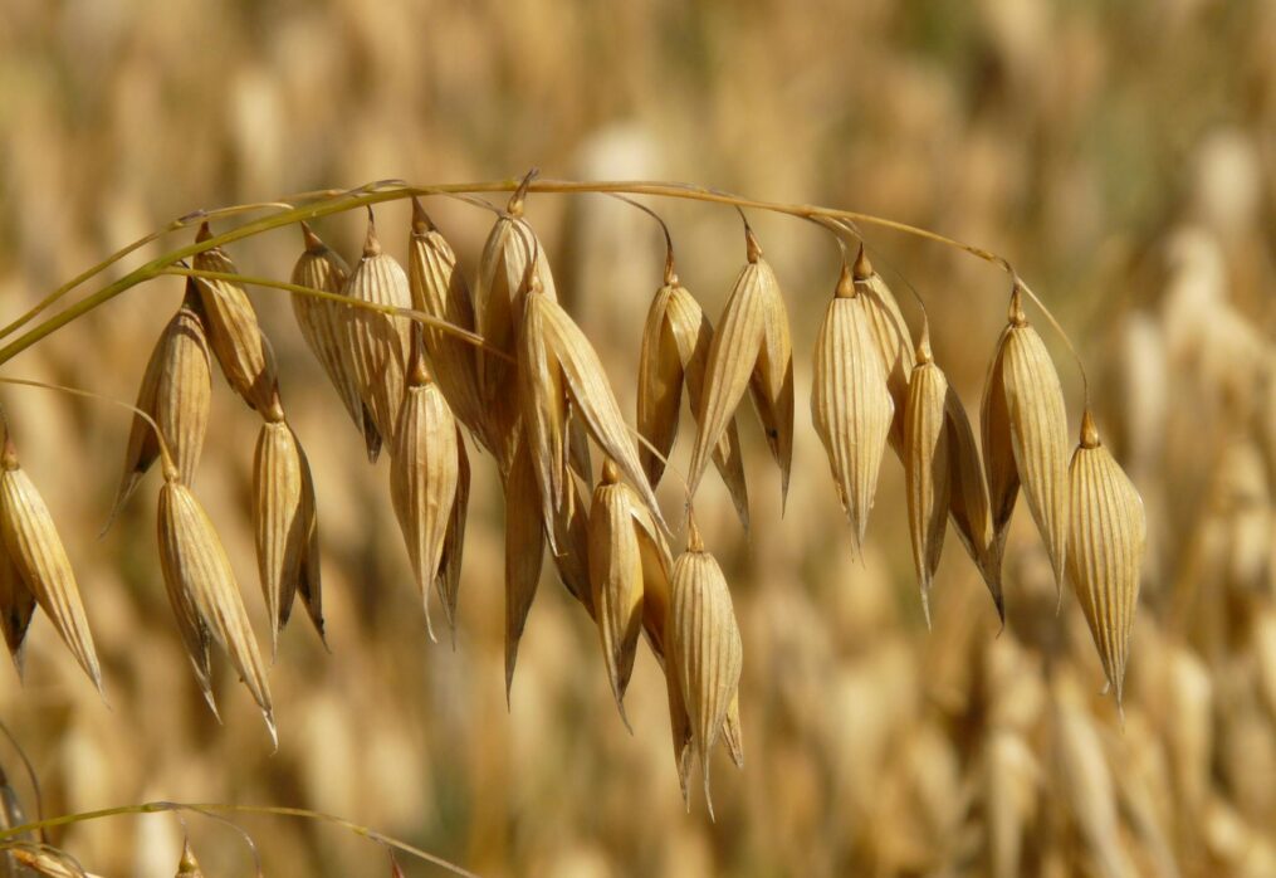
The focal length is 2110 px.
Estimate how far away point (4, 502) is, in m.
0.15
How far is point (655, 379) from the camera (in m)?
0.16
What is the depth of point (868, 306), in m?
0.16
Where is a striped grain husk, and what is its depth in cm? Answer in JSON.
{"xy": [1027, 435], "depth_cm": 15.4}
